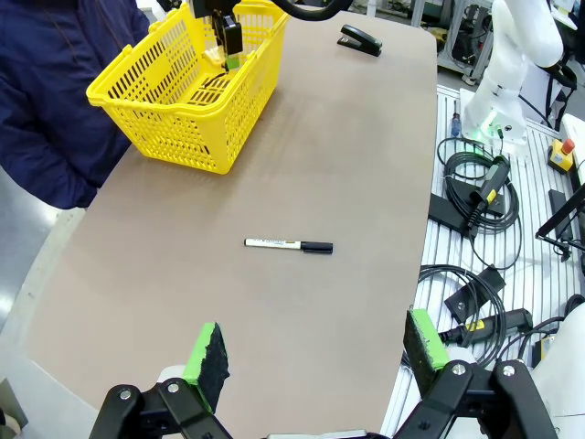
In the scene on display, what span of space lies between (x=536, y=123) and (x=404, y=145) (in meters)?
0.687

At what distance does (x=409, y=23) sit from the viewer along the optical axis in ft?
7.738

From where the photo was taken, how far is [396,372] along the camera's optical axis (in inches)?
16.29

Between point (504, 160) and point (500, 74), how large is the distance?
0.227 m

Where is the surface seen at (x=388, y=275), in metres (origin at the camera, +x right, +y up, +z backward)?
(0.150, -0.082, -0.486)

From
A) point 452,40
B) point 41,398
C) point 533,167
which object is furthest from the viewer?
point 452,40

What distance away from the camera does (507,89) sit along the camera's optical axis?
68.1 centimetres

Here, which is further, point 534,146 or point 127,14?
point 534,146

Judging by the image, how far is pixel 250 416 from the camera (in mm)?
389

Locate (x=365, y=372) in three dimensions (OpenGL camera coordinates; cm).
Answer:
(10.3, -20.7, -41.7)

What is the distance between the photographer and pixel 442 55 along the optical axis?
2.031 metres

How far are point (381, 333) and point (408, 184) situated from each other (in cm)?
27.2

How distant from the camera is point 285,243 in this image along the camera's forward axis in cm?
51.0

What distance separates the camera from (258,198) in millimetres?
558

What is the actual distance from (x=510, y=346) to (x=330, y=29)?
36.01 inches

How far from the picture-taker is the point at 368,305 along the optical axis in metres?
0.464

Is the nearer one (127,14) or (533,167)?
(127,14)

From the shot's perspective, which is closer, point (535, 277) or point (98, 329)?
point (98, 329)

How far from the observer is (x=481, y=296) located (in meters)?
0.584

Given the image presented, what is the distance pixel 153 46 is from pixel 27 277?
1617 mm

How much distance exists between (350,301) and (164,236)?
0.315 metres

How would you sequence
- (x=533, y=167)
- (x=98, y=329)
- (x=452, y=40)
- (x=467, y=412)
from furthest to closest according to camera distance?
(x=452, y=40) → (x=533, y=167) → (x=98, y=329) → (x=467, y=412)

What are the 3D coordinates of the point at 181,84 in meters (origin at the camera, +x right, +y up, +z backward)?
(-0.241, 0.304, -0.661)
